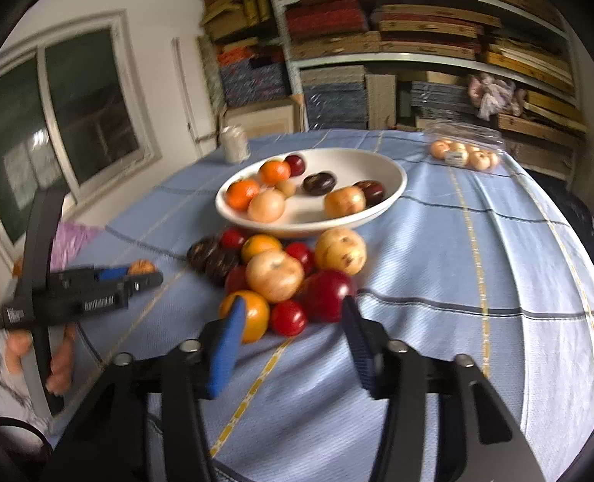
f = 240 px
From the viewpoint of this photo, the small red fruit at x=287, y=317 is 16.3 cm away.
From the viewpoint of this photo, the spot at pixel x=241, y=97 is 148.6 cm away.
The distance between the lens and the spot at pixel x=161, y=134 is 121.3 cm.
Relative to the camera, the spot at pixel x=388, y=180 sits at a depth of 30.1 cm.
